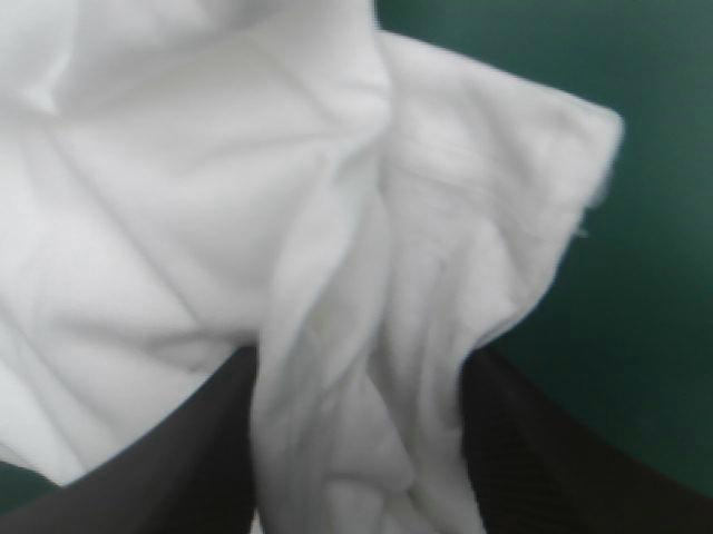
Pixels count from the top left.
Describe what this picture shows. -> A close-up, slightly blurry view of a crumpled white cloth between two dark gripper fingers, over a dark green surface.
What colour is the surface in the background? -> Dark green
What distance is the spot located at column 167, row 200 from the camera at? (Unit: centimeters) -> 11.1 cm.
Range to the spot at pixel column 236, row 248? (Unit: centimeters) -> Somewhere near 11.2 cm.
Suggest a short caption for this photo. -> Gripper at a crumpled white cloth
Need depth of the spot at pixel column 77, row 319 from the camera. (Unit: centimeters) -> Looks like 12.0 cm.
